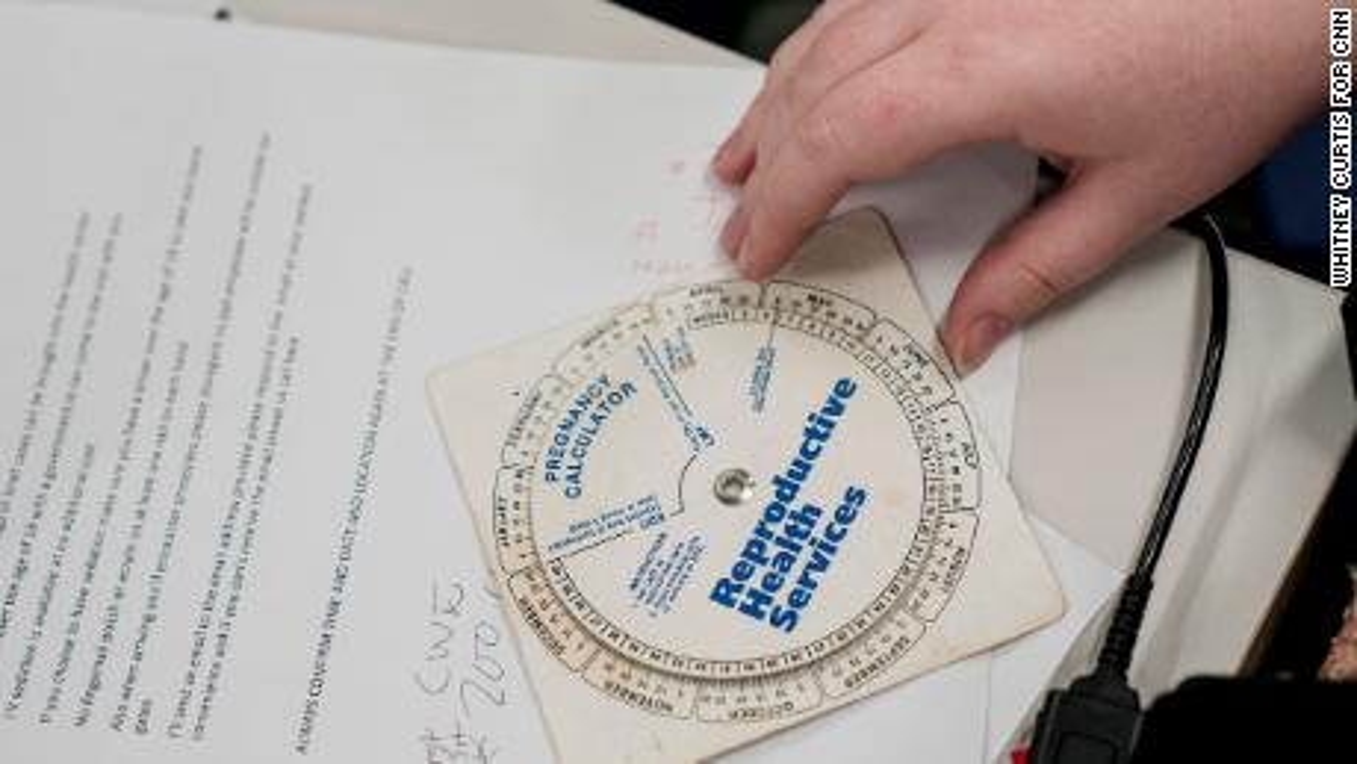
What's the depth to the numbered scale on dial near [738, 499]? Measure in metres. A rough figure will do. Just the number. 0.51
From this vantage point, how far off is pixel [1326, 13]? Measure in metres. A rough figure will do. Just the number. 0.50
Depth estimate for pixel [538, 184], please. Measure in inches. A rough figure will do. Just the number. 22
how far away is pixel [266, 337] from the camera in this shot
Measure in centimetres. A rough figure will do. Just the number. 54
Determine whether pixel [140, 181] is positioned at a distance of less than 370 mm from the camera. no
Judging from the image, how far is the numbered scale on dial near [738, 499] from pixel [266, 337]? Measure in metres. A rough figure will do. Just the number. 0.12
